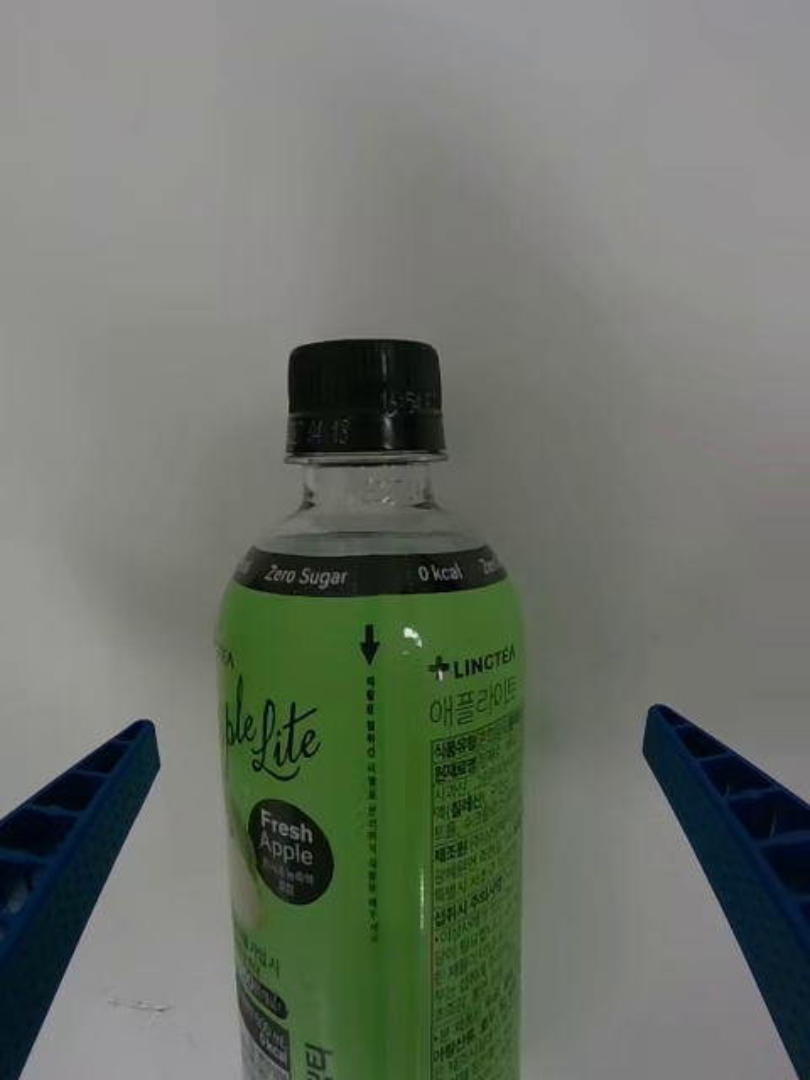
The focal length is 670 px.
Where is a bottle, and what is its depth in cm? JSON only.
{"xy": [380, 745], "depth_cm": 11.1}
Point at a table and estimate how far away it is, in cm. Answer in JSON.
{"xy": [407, 205], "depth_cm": 15.6}
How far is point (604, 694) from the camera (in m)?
0.16
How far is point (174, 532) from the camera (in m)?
0.18
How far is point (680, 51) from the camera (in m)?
0.14
